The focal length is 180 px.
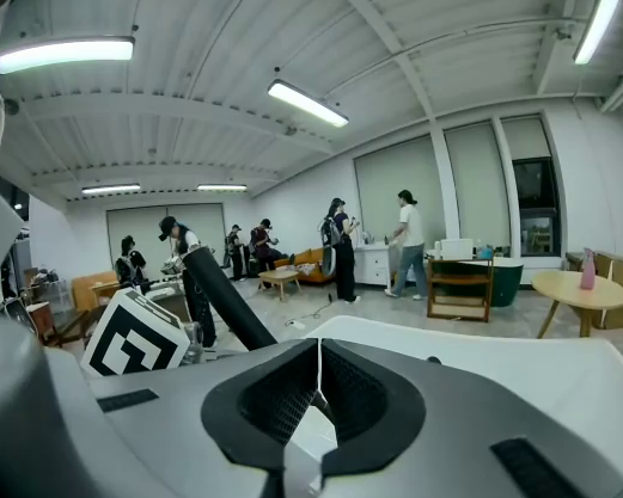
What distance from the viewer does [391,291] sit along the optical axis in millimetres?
2491

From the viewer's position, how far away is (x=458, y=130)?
2.00 m

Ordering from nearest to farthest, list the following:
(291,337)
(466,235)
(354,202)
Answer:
(291,337)
(466,235)
(354,202)

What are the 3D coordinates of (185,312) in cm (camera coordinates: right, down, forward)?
(-117.3, 58.2, 146.9)

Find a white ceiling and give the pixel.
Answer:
[423,16]

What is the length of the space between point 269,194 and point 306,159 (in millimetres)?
1778

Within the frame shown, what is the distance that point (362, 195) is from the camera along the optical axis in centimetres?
331.7

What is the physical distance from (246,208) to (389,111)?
14.898 feet

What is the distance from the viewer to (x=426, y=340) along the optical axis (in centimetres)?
71.3

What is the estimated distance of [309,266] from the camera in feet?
11.85

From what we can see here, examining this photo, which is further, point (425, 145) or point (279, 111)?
point (425, 145)

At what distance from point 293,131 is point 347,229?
149.2cm

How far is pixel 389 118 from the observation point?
7.872ft

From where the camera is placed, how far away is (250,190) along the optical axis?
5346mm

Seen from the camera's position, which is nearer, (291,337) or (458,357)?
(458,357)

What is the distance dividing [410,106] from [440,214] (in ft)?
5.65

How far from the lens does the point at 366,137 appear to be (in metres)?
2.75

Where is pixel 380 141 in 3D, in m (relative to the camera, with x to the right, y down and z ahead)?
(1.223, -1.949, 2.851)
